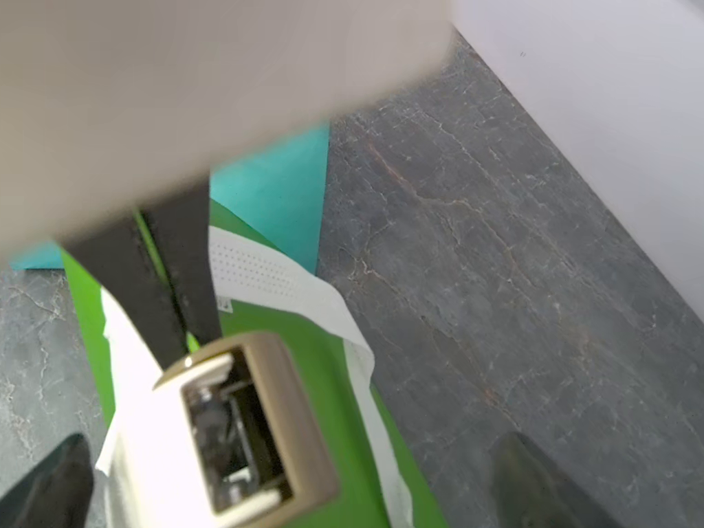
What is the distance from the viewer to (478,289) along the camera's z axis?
0.41 metres

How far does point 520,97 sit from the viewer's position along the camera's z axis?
1.685 feet

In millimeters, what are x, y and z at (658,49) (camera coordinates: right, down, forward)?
(239, -160, 384)

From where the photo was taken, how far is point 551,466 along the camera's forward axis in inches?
3.57

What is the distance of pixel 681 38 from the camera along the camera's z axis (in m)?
0.37

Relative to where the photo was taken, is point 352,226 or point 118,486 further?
point 352,226

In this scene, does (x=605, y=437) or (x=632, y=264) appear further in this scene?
(x=632, y=264)

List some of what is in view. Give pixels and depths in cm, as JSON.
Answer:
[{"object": "stapler", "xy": [240, 441], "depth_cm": 7.7}]

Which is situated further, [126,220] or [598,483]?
[598,483]

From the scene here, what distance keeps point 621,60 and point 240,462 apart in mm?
455

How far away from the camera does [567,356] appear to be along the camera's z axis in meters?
0.40

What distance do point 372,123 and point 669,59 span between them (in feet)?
0.81

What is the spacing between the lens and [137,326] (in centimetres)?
8.8

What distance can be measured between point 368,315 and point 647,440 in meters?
0.21

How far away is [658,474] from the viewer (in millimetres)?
369

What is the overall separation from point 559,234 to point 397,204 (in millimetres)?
148

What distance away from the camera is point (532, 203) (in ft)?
1.53

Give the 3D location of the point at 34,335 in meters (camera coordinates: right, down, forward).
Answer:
(-0.237, 0.050, 0.324)
